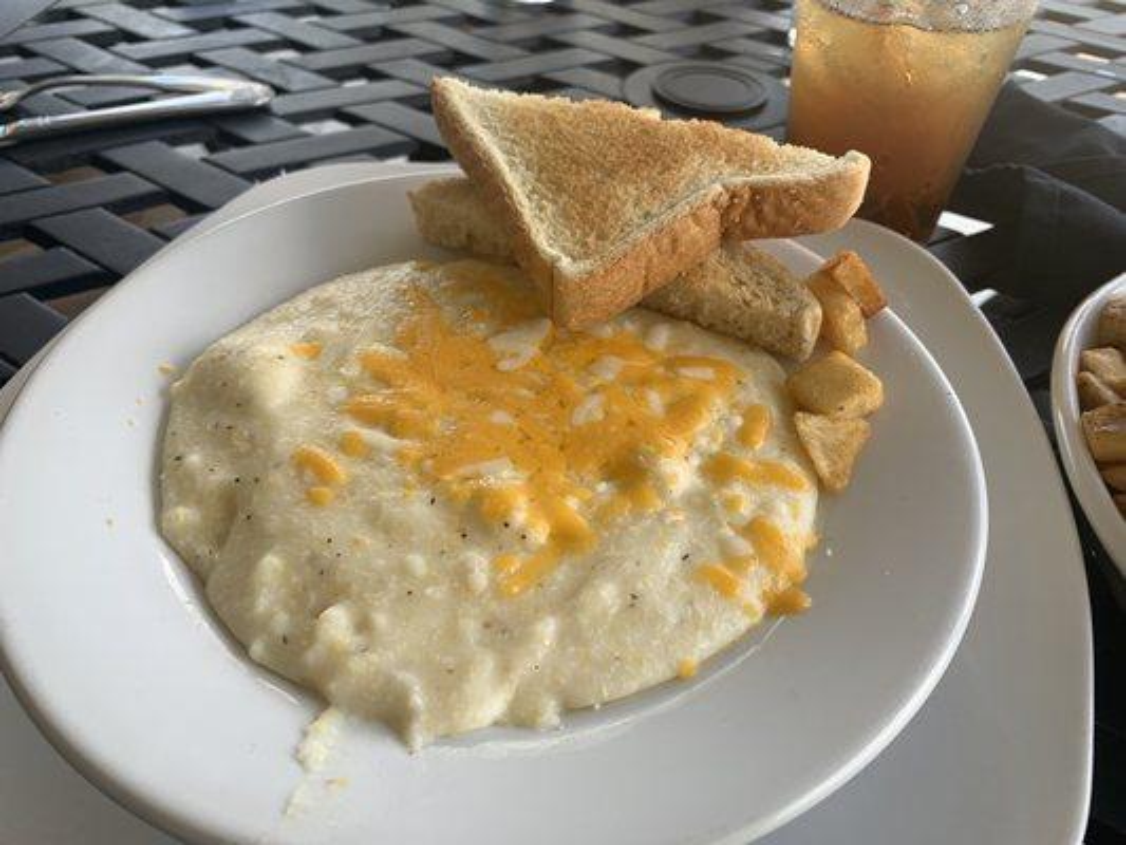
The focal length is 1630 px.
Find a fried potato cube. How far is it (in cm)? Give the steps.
Position in the image: (835, 387)
Endpoints: (786, 381), (881, 393)
Span in the image = √((881 − 786)² + (393 − 381)²) = 96 px
Physical span ≈ 2.5 cm
Depth = focal length × physical span / span in the image = 1630 × 2.5 / 96 = 42.4 cm
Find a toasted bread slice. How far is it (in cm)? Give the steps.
Position in the image: (630, 189)
Endpoints: (465, 172), (854, 210)
Span in the image = √((854 − 465)² + (210 − 172)²) = 391 px
Physical span ≈ 11.2 cm
Depth = focal length × physical span / span in the image = 1630 × 11.2 / 391 = 46.7 cm
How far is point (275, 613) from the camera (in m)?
0.362
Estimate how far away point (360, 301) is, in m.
0.448
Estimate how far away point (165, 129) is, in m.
0.553
